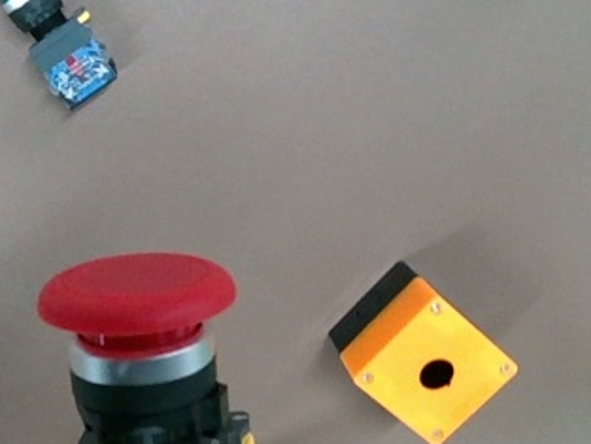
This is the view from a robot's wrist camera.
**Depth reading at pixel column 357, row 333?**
18.9 in

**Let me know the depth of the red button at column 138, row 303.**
5.4 in

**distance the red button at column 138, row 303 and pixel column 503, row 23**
15.1 in

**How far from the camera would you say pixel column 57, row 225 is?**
17.3 in

